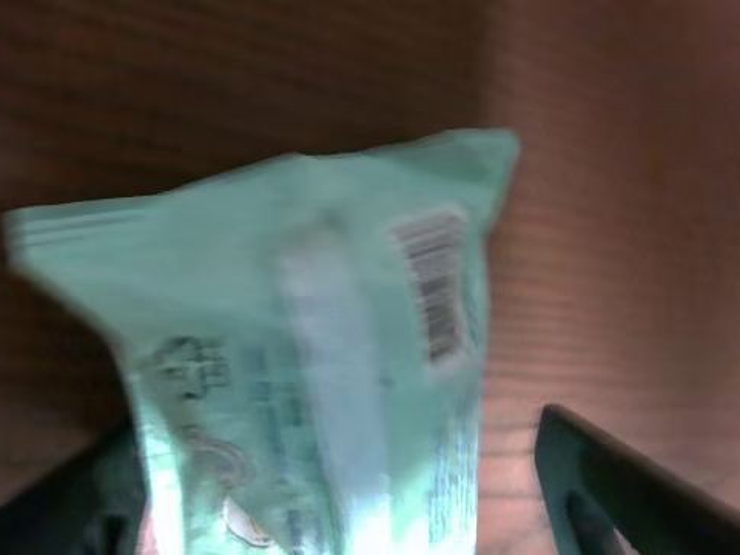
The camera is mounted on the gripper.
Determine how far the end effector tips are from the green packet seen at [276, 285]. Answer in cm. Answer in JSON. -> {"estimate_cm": 3.7}
